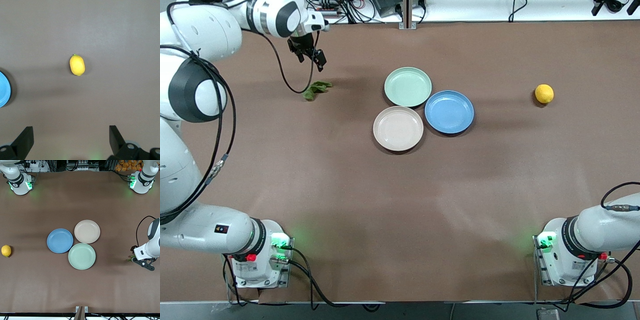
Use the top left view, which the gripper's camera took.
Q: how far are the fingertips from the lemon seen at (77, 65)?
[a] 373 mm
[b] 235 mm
[a]

